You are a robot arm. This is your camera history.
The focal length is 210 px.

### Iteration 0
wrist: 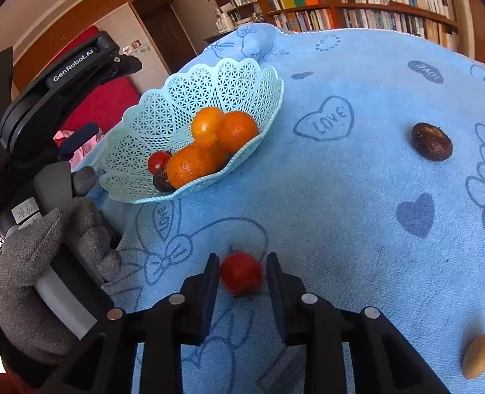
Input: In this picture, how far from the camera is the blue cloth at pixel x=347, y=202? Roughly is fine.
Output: Approx. 13 centimeters.
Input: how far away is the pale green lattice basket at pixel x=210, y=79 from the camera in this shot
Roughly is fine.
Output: Approx. 25 centimeters.
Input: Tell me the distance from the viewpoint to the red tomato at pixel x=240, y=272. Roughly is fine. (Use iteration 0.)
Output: Approx. 11 centimeters.
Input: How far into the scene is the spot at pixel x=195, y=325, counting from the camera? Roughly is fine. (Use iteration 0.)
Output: Approx. 7 centimeters.

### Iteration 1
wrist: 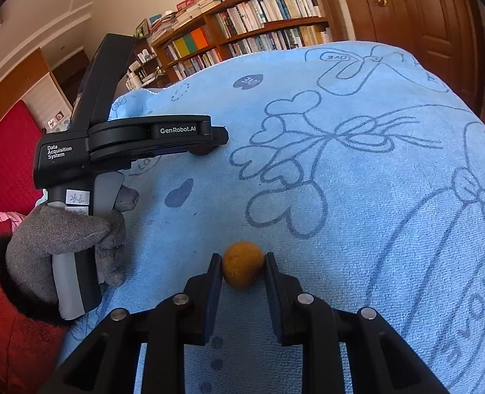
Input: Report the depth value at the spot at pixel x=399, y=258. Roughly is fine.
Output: Approx. 9 centimeters.

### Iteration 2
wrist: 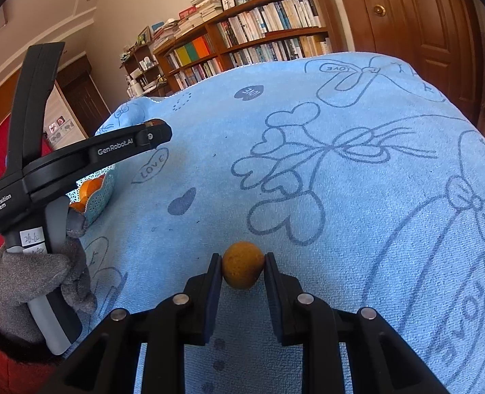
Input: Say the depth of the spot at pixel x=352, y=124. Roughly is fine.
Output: Approx. 21 centimeters.
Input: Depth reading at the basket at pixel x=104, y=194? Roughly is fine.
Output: Approx. 25 centimeters.
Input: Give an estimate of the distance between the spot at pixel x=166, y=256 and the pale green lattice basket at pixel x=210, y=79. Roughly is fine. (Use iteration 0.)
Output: Approx. 23 centimeters.

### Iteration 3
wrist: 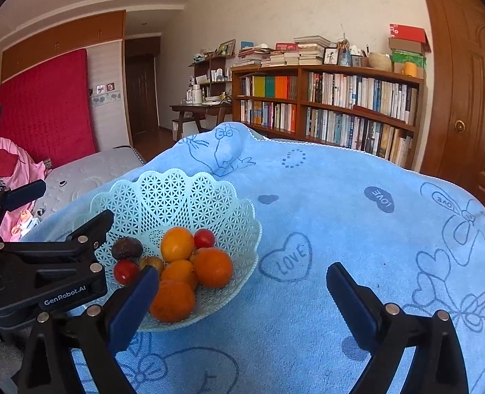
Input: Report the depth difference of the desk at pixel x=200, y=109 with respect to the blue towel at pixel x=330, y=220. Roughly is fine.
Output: Approx. 170 centimeters.
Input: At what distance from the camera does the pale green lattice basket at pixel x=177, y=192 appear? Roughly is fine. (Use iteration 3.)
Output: Approx. 28 centimeters.
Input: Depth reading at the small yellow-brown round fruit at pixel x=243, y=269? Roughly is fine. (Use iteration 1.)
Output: Approx. 11 centimeters.
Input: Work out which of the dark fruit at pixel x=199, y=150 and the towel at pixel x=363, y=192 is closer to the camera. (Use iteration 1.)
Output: The towel.
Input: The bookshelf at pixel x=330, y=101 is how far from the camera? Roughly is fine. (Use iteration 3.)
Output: Approx. 118 centimeters.
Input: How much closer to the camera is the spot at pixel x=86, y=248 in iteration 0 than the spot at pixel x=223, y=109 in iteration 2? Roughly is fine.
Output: 25 centimeters.
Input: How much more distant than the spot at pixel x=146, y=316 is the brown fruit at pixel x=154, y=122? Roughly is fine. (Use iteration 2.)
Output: Approx. 12 centimeters.
